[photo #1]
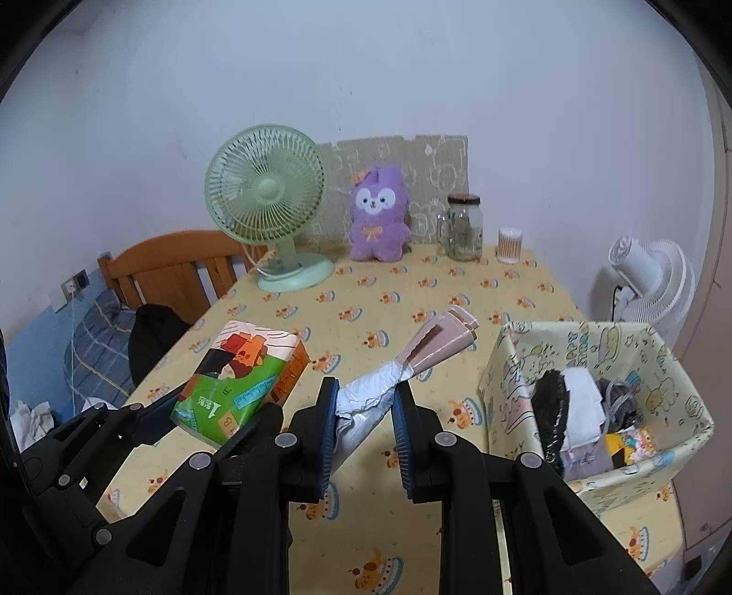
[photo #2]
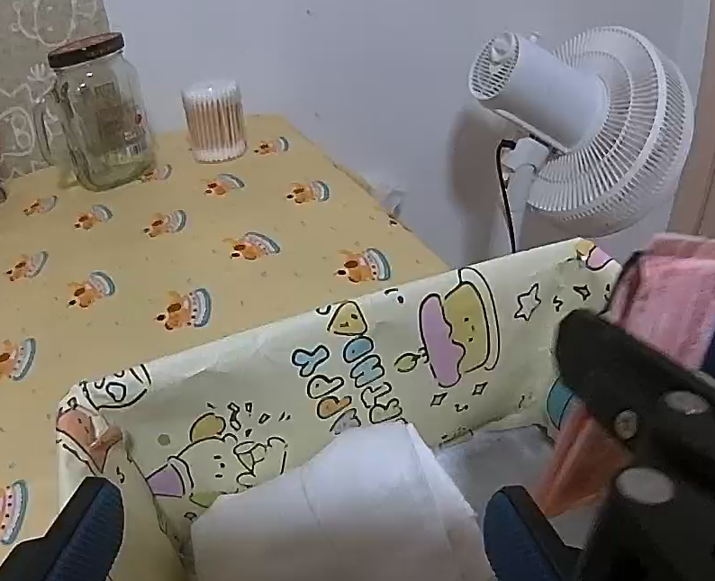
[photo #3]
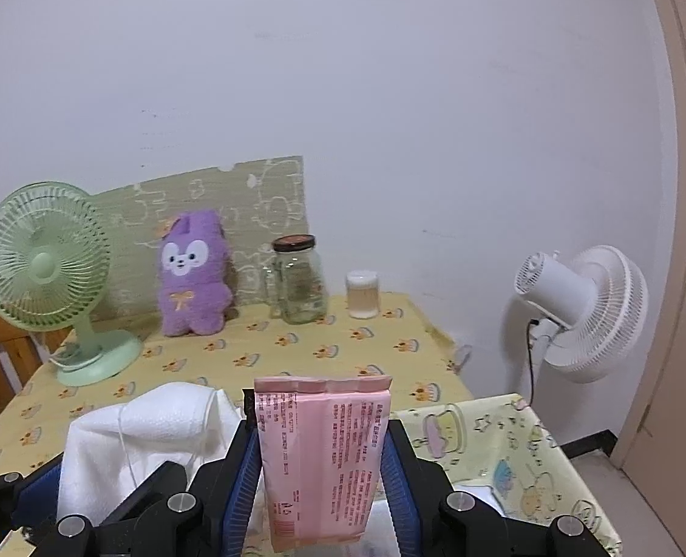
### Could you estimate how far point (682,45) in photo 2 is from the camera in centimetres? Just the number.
89

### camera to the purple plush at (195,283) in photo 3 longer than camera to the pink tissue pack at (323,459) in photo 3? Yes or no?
Yes

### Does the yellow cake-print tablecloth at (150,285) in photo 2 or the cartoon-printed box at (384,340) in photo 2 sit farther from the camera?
yellow cake-print tablecloth

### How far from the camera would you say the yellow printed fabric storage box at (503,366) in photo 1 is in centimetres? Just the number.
20

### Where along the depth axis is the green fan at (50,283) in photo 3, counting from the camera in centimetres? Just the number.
39

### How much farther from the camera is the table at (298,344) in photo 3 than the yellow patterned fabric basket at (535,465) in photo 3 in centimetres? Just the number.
35

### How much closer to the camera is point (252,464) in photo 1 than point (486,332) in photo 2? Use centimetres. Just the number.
13

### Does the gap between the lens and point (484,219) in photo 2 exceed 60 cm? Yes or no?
Yes

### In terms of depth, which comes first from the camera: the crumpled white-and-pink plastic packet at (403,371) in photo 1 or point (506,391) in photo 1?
crumpled white-and-pink plastic packet at (403,371) in photo 1

